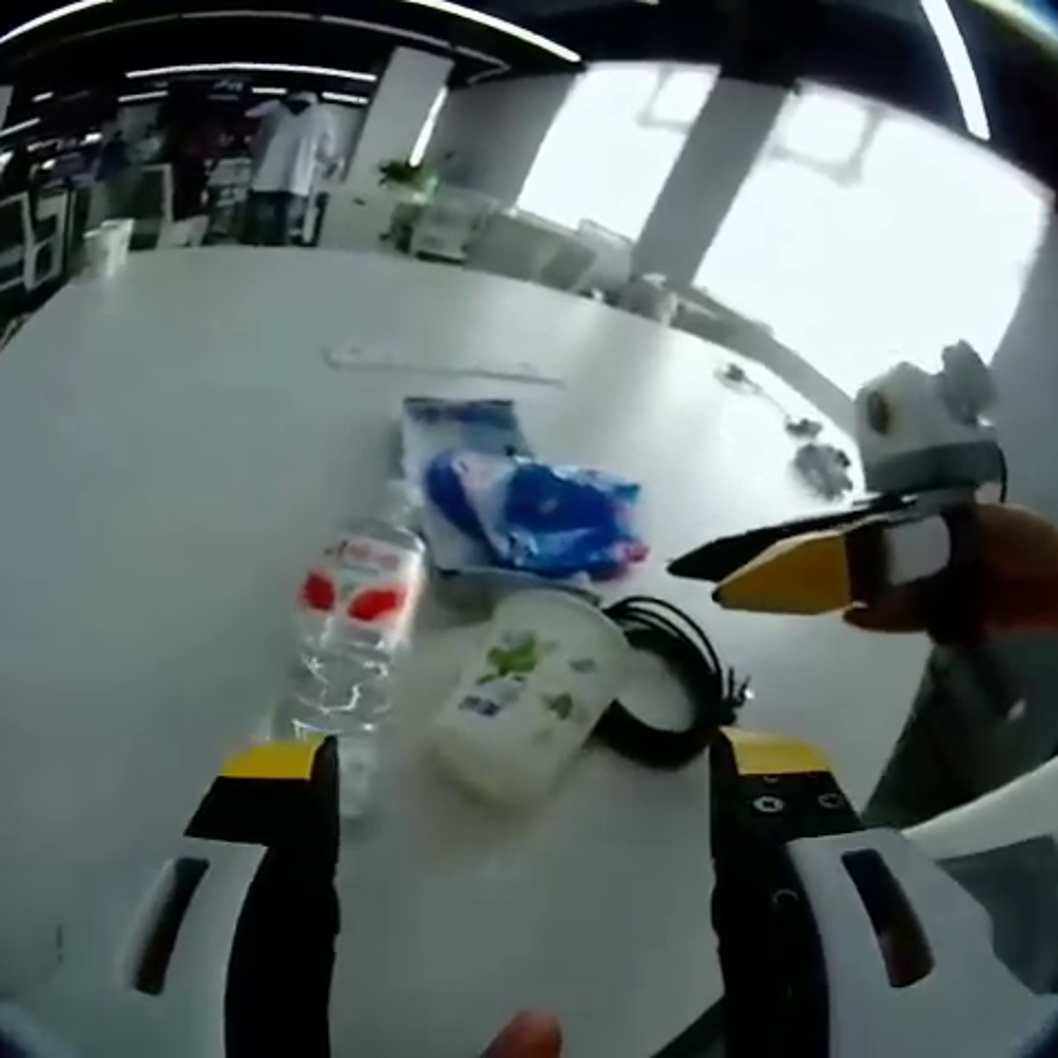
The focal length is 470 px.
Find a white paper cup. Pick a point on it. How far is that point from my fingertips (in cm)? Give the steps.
Where the fingertips would meet: at (502, 724), depth ~ 12.4 cm
White paper cup: at (525, 704), depth ~ 17.0 cm
Forward = object depth - fingertip depth = 17.0 - 12.4 = 4.6 cm
Right of the fingertips ~ 0.8 cm
Down from the fingertips ~ 1.0 cm
Distance = sqrt(forward**2 + right**2 + down**2) = sqrt(4.6**2 + 0.8**2 + 1.0**2) = 4.8 cm
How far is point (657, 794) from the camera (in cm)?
21.7
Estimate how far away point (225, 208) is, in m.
1.877
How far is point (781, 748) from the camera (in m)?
0.091
